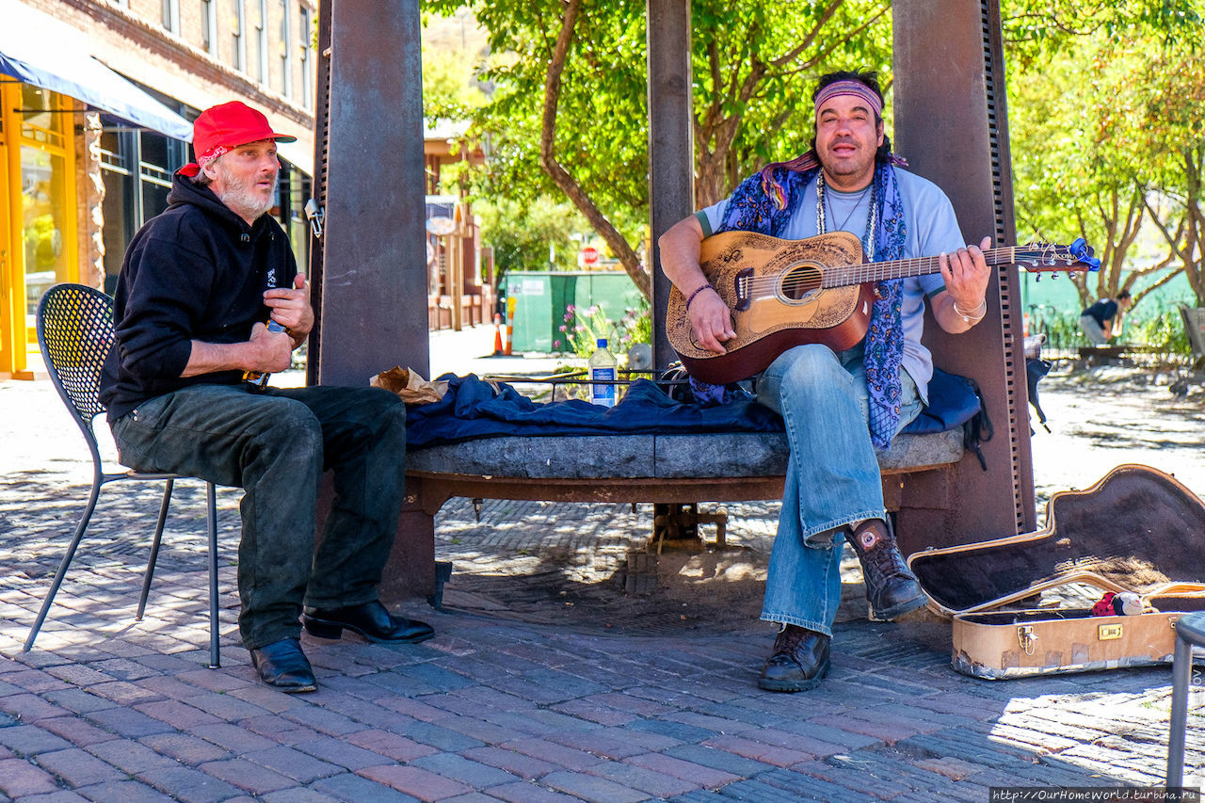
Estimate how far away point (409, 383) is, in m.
4.176
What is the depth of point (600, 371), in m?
5.570
